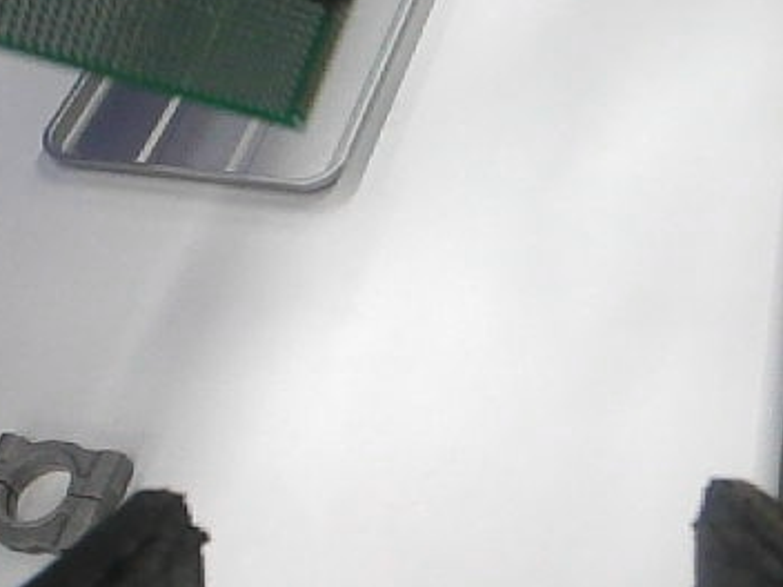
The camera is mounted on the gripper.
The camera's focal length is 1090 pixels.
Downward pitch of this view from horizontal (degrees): 51
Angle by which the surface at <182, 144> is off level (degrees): 1
